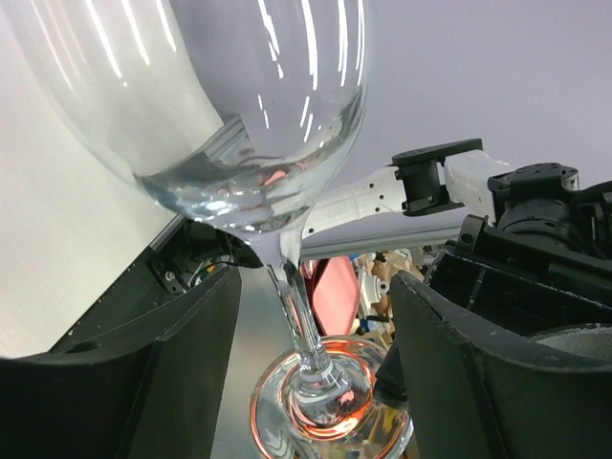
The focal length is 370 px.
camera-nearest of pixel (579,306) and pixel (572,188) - Pixel (579,306).
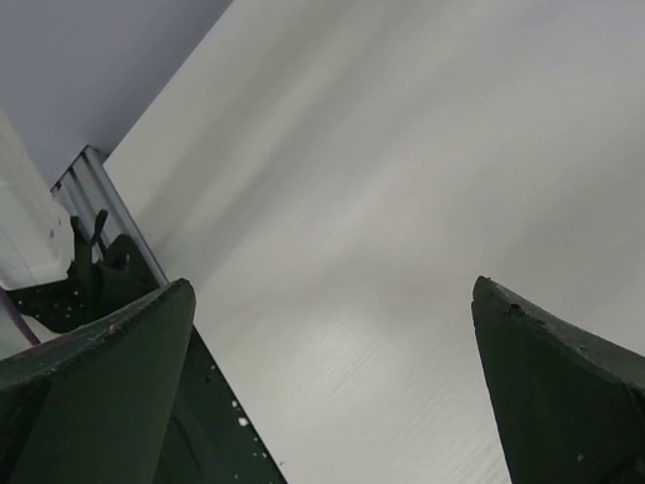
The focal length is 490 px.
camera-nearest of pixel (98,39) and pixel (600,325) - Pixel (600,325).
